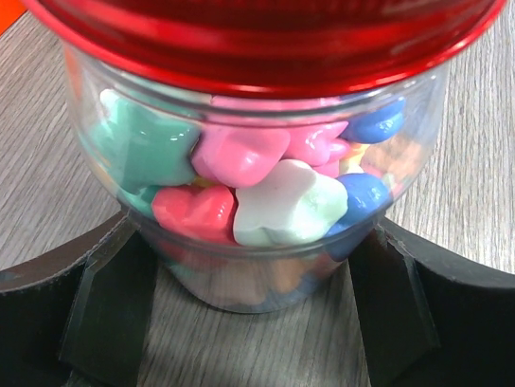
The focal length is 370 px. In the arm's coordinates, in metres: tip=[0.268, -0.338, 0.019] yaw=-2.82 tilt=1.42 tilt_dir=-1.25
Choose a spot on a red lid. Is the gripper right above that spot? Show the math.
Red lid: pixel (269, 14)
Spot straight below the gripper: (254, 214)
Error right in the picture ≈ 0.002 m
Error up in the picture ≈ -0.022 m, ignoring height (the point only appears above the landing spot because of the viewpoint)
Picture right, in the arm's axes = (cos(yaw), sin(yaw)) = (cos(-2.82), sin(-2.82)) = (-0.949, -0.316)
Picture up, in the arm's axes = (-sin(yaw), cos(yaw)) = (0.316, -0.949)
Move = error right * picture right + error up * picture up = 0.002 * (-0.949, -0.316) + (-0.022) * (0.316, -0.949) = (-0.009, 0.020) m
New position = tip + move = (0.268, -0.338) + (-0.009, 0.020) = (0.259, -0.318) m
Distance to move = sqrt((-0.009)^2 + 0.020^2) = 0.022 m
Lined up (within 0.02 m)? 0.022 >= 0.02, so no
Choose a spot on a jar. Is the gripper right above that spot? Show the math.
Jar: pixel (257, 85)
Spot straight below the gripper: (254, 214)
Error right in the picture ≈ 0.000 m
Error up in the picture ≈ -0.024 m, ignoring height (the point only appears above the landing spot because of the viewpoint)
Picture right, in the arm's axes = (cos(yaw), sin(yaw)) = (cos(-2.82), sin(-2.82)) = (-0.949, -0.316)
Picture up, in the arm's axes = (-sin(yaw), cos(yaw)) = (0.316, -0.949)
Move = error right * picture right + error up * picture up = 0.000 * (-0.949, -0.316) + (-0.024) * (0.316, -0.949) = (-0.008, 0.023) m
New position = tip + move = (0.268, -0.338) + (-0.008, 0.023) = (0.260, -0.315) m
Distance to move = sqrt((-0.008)^2 + 0.023^2) = 0.024 m
Lined up (within 0.02 m)? 0.024 >= 0.02, so no
